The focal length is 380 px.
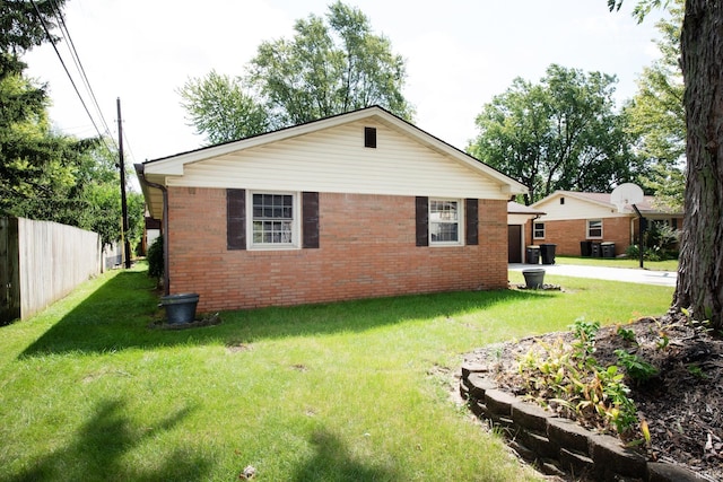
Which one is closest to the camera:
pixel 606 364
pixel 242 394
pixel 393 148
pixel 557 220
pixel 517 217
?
pixel 606 364

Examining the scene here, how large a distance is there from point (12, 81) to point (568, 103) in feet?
141

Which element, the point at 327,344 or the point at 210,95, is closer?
the point at 327,344

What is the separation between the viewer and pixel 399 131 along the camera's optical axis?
9797 millimetres

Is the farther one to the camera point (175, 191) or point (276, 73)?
point (276, 73)

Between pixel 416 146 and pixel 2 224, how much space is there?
8951mm

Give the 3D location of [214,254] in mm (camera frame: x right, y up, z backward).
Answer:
(-3085, -284, -7984)

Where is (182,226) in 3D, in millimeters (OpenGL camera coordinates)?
(-3616, 297, -7707)

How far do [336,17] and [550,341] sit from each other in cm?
3114

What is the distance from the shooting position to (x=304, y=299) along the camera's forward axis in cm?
891

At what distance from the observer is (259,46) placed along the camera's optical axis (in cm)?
2878

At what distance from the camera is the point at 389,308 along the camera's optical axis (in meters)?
8.27

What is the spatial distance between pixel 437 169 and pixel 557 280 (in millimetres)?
6394

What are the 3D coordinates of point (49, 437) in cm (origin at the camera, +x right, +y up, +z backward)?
(-256, -161, -313)

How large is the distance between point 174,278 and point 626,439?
7.58 metres

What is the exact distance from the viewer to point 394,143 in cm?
977

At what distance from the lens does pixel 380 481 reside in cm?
252

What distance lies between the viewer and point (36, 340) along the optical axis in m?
6.06

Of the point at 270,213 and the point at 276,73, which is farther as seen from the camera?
the point at 276,73

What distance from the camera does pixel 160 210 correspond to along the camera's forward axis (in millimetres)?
12992

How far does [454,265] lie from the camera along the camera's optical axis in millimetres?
10680

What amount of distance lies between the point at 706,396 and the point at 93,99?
16133mm

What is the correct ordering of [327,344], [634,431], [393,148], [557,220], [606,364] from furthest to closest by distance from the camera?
[557,220], [393,148], [327,344], [606,364], [634,431]
